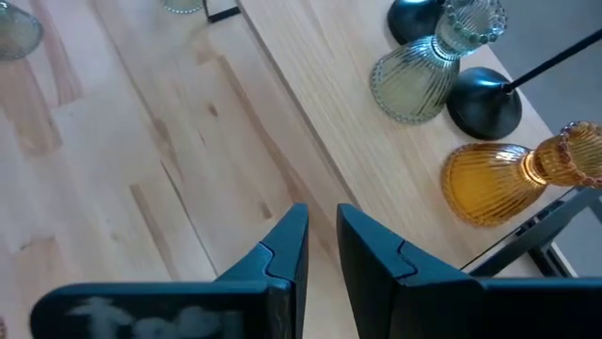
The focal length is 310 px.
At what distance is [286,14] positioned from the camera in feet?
0.880

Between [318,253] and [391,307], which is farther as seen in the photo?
[318,253]

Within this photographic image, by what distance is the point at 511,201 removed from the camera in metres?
0.218

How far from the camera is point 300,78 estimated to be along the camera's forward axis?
0.835 ft

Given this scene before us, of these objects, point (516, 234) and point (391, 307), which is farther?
point (516, 234)

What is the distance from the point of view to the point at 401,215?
0.237 meters

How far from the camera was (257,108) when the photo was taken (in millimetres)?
398

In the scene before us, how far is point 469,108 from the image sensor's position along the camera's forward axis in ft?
0.833

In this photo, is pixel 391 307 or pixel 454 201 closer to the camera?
pixel 391 307

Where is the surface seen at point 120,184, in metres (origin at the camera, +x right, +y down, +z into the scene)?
(-0.208, 0.019, 0.352)

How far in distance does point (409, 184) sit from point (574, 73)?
197.7 cm

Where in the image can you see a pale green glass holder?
[423,70]

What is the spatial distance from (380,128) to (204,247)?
9.24 inches

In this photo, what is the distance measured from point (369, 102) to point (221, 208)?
8.29 inches

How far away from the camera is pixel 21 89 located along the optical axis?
14.33 inches

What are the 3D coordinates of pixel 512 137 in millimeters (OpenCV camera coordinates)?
(187, -27, 264)

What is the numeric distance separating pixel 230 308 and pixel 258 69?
0.410m

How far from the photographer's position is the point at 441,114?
0.263 m
